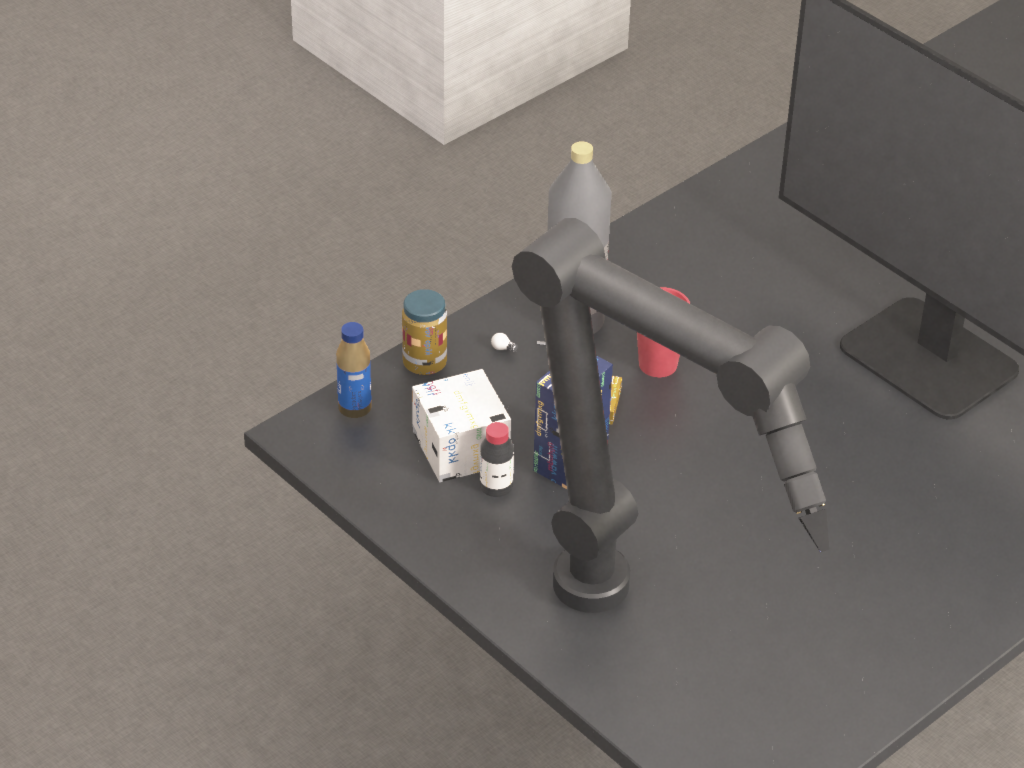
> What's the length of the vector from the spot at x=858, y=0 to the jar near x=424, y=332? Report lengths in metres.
2.33 m
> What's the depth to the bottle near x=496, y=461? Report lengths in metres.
3.27 m
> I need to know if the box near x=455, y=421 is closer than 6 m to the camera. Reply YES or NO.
YES
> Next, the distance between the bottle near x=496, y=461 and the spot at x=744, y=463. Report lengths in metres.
0.36 m
